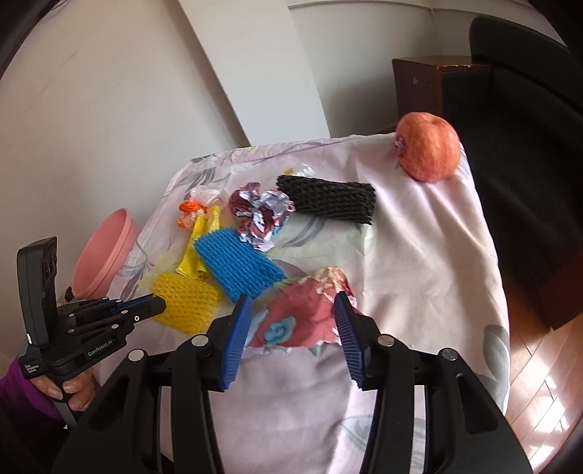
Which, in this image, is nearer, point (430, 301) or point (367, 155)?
point (430, 301)

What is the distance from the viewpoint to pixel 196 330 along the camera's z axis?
18.7 cm

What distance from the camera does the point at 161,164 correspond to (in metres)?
0.665

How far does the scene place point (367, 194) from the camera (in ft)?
0.668

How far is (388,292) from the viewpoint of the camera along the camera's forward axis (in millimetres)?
167

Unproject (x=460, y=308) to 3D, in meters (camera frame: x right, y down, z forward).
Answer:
(0.131, 0.054, 0.133)

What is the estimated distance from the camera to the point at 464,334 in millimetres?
119

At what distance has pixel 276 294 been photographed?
7.86 inches

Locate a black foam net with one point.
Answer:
(328,198)

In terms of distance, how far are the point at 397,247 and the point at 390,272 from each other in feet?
0.086

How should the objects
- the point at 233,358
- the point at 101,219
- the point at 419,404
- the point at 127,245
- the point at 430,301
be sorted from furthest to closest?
1. the point at 101,219
2. the point at 127,245
3. the point at 430,301
4. the point at 419,404
5. the point at 233,358

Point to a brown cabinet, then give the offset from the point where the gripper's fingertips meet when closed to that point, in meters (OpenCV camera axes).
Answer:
(419, 84), offset (0.370, -0.492, 0.329)

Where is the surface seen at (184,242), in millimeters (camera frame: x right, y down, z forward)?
(-152, 4, 291)

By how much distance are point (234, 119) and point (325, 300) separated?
730 millimetres

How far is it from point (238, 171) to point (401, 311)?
0.316 metres

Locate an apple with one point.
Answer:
(428, 151)

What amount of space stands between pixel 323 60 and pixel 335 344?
39.97 inches

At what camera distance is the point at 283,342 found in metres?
0.124

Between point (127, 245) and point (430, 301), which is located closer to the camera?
point (430, 301)

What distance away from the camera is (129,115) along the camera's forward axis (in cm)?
49.8
